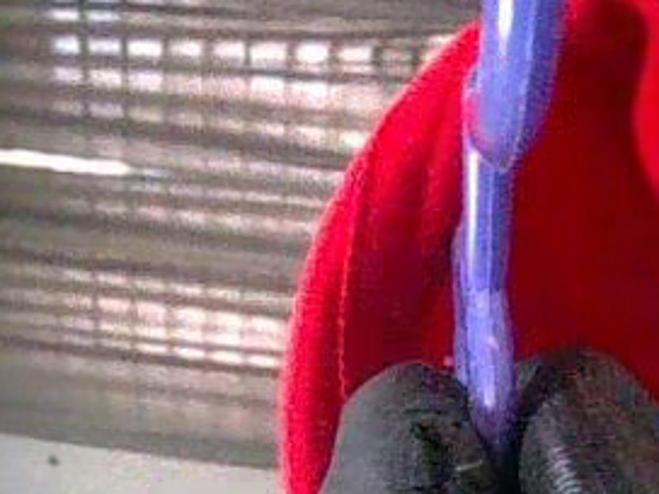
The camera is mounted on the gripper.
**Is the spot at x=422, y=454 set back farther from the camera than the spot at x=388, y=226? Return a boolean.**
false

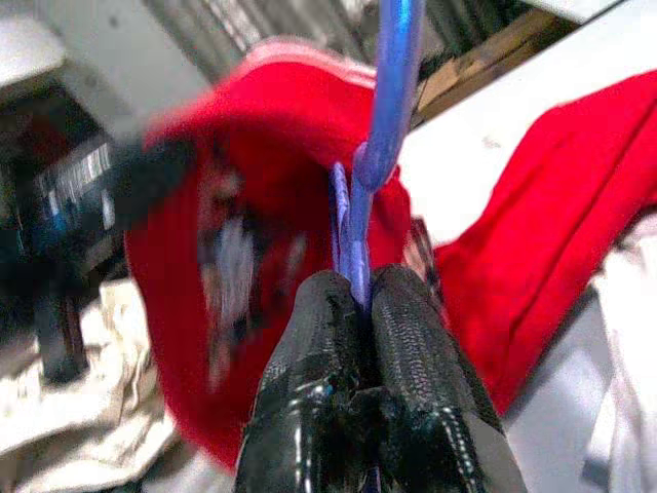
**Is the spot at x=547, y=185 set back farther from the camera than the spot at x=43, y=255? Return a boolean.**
true

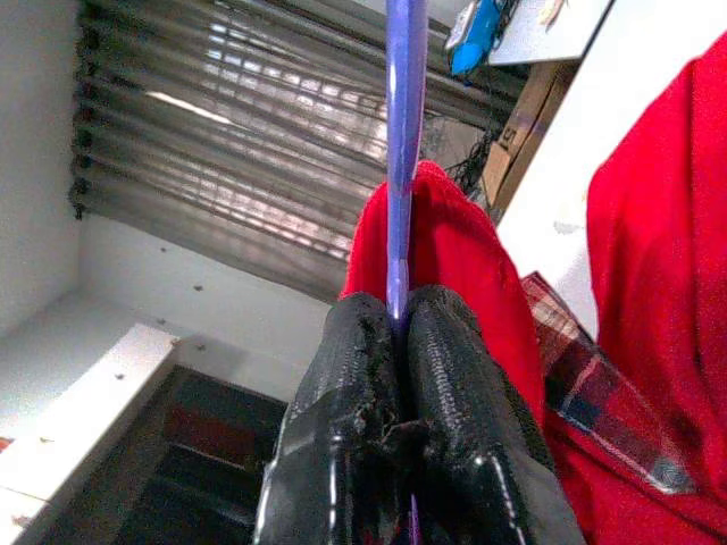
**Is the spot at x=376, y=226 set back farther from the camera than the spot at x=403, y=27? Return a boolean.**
true

